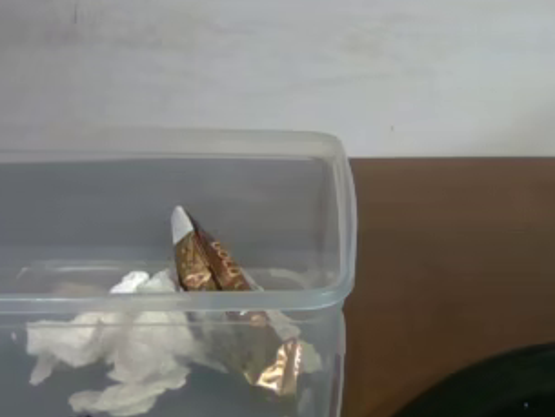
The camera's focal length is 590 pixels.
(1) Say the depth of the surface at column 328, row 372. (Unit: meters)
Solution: 0.281
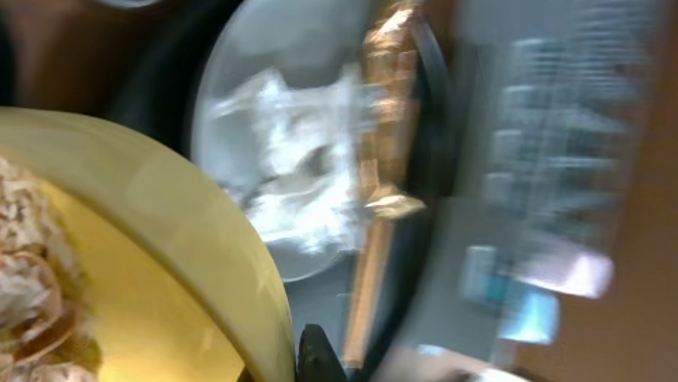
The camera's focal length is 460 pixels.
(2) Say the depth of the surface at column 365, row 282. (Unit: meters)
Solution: 0.395
